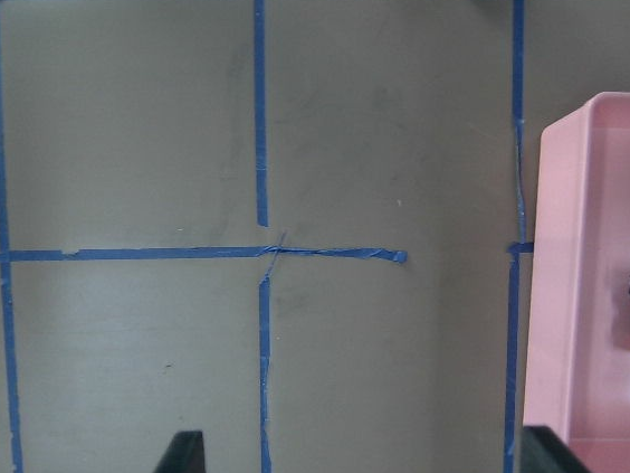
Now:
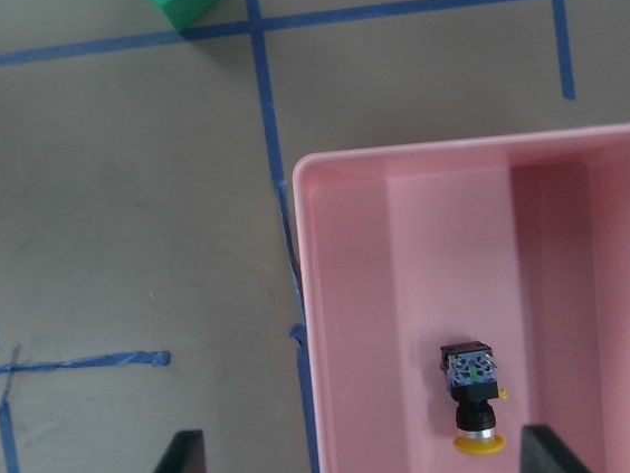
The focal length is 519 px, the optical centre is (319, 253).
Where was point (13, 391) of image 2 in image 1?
[276, 269]
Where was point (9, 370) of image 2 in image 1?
[275, 251]
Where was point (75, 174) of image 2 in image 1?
[351, 94]
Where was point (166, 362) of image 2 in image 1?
[403, 261]
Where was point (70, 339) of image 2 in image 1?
[328, 231]
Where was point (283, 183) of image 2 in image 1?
[521, 122]
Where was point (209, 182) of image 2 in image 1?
[461, 114]
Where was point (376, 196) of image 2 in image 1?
[598, 142]
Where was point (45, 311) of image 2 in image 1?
[310, 205]
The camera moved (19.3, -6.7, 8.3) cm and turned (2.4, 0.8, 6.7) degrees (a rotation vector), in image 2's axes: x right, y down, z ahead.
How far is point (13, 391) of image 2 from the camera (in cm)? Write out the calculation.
Same point in image 1: (276, 269)
Lens distortion: small
Without the rotation = (276, 269) rotated by (-2.4, -0.8, -6.7) degrees = (272, 296)
Disparity in x = 272 - 13 = 259 px
Pixels from centre = 272 - 319 = -47 px
Depth = (focal length * move right - pixels from centre * move ahead) / disparity = (519 * 19.3 - (-47) * 8.3) / 259 = (10016.7 - (-390.1)) / 259 = 10406.8 / 259 = 40.2 cm
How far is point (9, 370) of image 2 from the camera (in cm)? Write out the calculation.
Same point in image 1: (275, 251)
Lens distortion: small
Without the rotation = (275, 251) rotated by (-2.4, -0.8, -6.7) degrees = (269, 278)
Disparity in x = 269 - 9 = 260 px
Pixels from centre = 269 - 319 = -50 px
Depth = (focal length * move right - pixels from centre * move ahead) / disparity = (519 * 19.3 - (-50) * 8.3) / 260 = (10016.7 - (-415)) / 260 = 10431.7 / 260 = 40.1 cm
